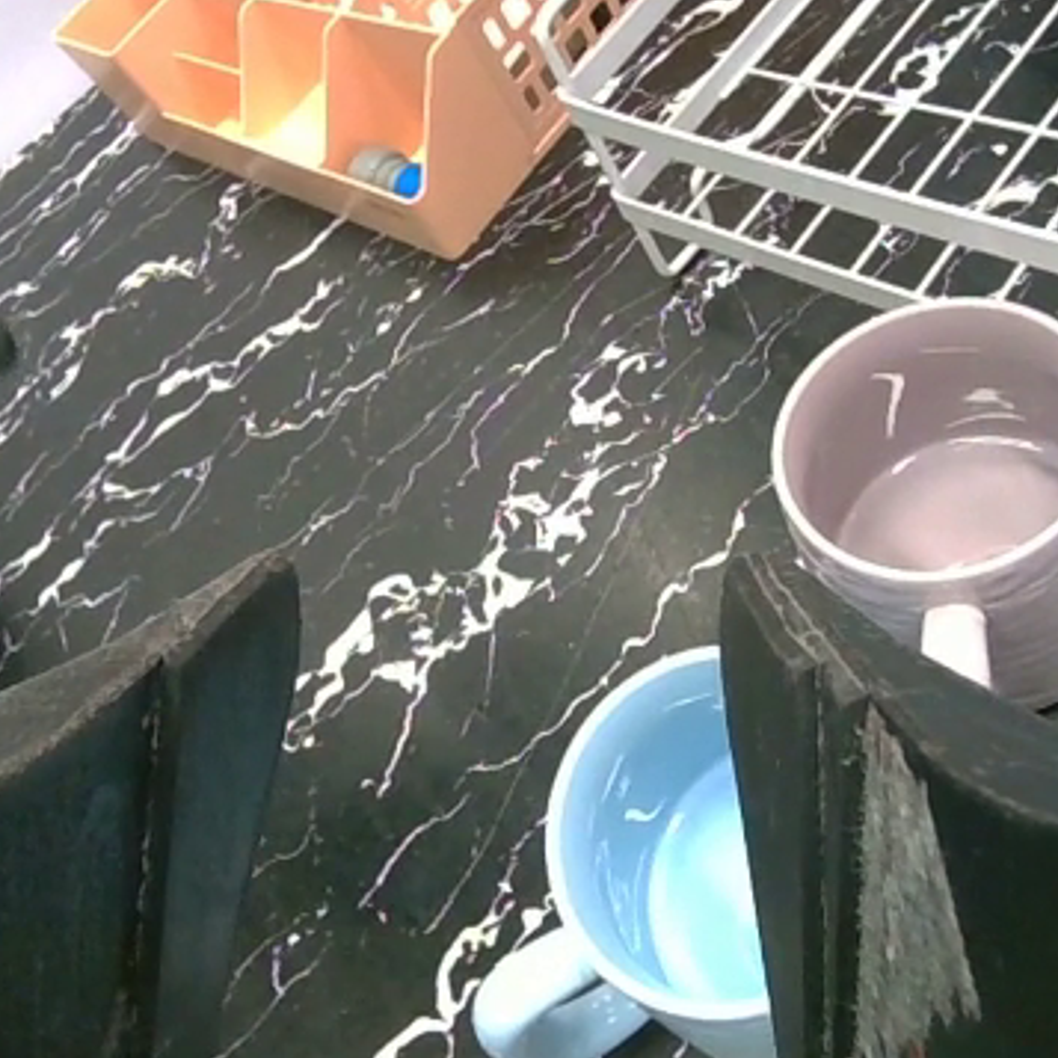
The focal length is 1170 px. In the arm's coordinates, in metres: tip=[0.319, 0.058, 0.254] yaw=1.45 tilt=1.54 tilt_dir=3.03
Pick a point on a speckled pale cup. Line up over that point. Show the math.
Speckled pale cup: at (949, 451)
Spot straight below the gripper: (878, 973)
Error right in the image ≈ 0.054 m
Error up in the image ≈ 0.156 m
Image right, in the arm's axes = (cos(yaw), sin(yaw)) = (cos(1.45), sin(1.45)) = (0.121, 0.993)
Image up, in the arm's axes = (-sin(yaw), cos(yaw)) = (-0.993, 0.121)
Move = error right × image right + error up × image up = 0.054 × (0.121, 0.993) + 0.156 × (-0.993, 0.121) = (-0.148, 0.072) m
Goal = tip + move = (0.319, 0.058) + (-0.148, 0.072) = (0.171, 0.130) m
Distance to move = √((-0.148)² + 0.072²) = 0.165 m
Lined up before the move (within 0.02 m)? 0.165 ≥ 0.02, so no
